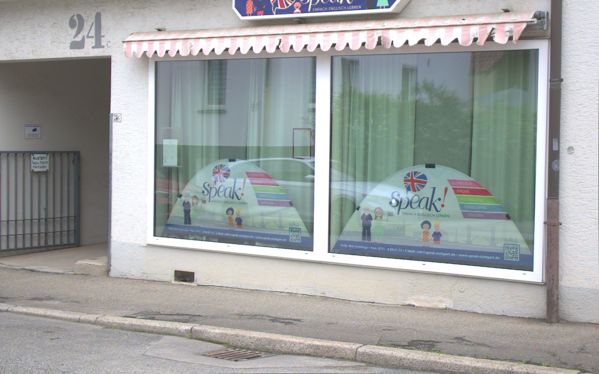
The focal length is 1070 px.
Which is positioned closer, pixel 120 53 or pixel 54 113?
pixel 120 53

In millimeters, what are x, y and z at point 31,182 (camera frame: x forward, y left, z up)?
(14799, 3678, 9)

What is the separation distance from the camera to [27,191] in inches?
582

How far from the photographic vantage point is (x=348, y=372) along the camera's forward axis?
843 centimetres

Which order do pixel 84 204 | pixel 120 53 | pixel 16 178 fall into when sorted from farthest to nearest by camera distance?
pixel 84 204 > pixel 16 178 > pixel 120 53

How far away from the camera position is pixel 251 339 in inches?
362

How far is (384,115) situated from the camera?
10.7 meters

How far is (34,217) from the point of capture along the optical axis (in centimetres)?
1489

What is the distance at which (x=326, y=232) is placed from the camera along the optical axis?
10.9 metres

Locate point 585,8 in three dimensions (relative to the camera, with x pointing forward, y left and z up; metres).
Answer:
(9.30, -2.51, 1.51)

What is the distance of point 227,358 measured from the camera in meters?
8.97

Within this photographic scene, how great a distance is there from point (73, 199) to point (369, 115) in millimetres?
6239

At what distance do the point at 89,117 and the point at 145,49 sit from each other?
4011mm

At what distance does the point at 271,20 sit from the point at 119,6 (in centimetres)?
236

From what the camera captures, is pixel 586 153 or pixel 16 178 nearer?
pixel 586 153

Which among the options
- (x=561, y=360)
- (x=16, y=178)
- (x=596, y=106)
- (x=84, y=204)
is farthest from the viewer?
(x=84, y=204)

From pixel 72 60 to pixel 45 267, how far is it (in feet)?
9.45

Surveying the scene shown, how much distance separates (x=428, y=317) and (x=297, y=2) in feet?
11.1

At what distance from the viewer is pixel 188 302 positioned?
1124cm

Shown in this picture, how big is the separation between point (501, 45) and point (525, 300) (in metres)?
2.30

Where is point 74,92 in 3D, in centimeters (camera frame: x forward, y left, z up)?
(1539, 321, 130)

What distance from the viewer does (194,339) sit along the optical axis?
9483mm
